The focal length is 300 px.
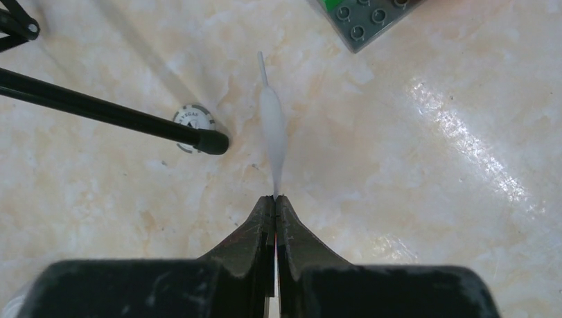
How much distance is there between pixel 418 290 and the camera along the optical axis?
0.031 metres

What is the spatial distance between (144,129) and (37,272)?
10.17 inches

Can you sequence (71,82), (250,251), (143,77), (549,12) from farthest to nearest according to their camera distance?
(71,82) > (143,77) > (549,12) > (250,251)

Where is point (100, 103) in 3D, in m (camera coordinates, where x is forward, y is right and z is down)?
(0.175, -0.106, -0.033)

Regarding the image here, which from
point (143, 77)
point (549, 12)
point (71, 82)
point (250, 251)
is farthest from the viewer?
point (71, 82)

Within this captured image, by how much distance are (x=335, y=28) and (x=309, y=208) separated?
132mm

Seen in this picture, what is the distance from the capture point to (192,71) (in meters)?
0.244

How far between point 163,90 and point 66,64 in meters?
0.108

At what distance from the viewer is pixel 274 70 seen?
8.89 inches

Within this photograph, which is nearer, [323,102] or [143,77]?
[323,102]

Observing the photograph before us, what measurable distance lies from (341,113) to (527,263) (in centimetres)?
15.9

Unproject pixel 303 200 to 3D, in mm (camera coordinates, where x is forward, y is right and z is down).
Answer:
(231, 17, 32)

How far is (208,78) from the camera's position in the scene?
0.241 metres

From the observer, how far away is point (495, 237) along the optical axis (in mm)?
198

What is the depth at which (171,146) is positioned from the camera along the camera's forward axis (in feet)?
0.844

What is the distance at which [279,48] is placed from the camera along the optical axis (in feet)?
0.731

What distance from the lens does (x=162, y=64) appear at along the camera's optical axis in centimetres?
25.1

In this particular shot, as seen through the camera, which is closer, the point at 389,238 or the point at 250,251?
the point at 250,251

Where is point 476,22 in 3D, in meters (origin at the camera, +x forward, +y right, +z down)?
(0.187, 0.124, -0.086)

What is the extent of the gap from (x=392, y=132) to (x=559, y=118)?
0.320ft

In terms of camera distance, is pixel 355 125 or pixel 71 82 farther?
pixel 71 82

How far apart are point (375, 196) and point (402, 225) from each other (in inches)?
1.12

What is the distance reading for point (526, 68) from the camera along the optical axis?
0.183 m
